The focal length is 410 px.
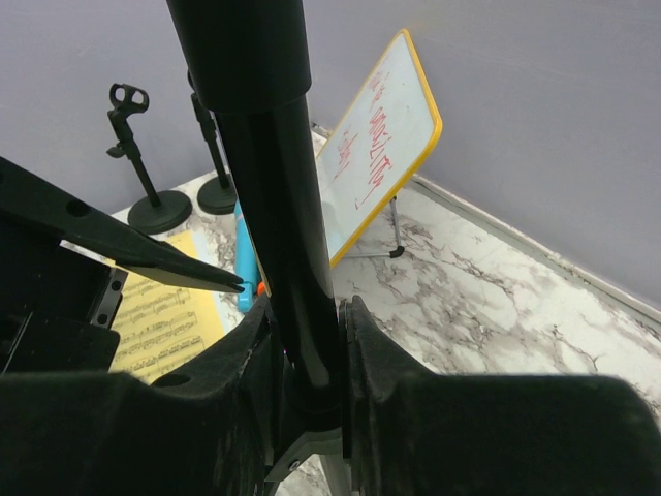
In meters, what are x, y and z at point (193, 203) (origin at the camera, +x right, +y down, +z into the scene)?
(-0.256, -0.088, 0.740)

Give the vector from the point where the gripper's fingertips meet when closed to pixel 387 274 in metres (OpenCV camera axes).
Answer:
(0.081, 0.013, 0.416)

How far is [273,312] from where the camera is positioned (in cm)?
11.9

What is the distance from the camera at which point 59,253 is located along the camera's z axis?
204 millimetres

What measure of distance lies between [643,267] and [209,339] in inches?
21.06

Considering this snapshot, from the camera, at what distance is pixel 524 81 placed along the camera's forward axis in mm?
481

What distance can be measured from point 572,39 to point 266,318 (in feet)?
1.53

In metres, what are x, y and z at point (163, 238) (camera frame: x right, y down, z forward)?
(-0.284, -0.021, 0.674)

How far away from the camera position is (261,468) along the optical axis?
0.309 ft

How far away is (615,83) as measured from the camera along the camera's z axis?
0.40 m

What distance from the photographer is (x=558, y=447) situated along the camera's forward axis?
30mm

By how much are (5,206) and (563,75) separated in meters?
0.51

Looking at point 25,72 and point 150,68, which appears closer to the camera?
point 25,72

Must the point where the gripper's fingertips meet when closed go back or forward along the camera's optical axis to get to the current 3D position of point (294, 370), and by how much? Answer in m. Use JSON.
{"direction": "back", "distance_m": 0.025}

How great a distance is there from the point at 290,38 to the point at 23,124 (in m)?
0.77

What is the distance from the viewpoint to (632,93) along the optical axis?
394 mm

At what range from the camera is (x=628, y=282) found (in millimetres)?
500

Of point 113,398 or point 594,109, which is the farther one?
point 594,109

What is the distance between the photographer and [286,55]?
69 millimetres

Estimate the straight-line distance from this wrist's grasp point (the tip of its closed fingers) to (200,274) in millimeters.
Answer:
71

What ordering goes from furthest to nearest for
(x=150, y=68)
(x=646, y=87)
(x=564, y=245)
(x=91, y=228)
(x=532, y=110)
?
1. (x=150, y=68)
2. (x=564, y=245)
3. (x=532, y=110)
4. (x=646, y=87)
5. (x=91, y=228)

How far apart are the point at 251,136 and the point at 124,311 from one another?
1.864 feet

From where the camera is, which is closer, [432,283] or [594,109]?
[594,109]

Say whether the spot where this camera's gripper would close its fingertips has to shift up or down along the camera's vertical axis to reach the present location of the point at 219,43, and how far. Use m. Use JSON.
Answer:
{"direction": "up", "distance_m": 0.053}

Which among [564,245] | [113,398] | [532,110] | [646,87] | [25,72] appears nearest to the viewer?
[113,398]

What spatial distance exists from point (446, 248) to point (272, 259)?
0.53m

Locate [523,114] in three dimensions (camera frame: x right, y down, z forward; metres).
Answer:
(0.238, -0.172, 0.504)
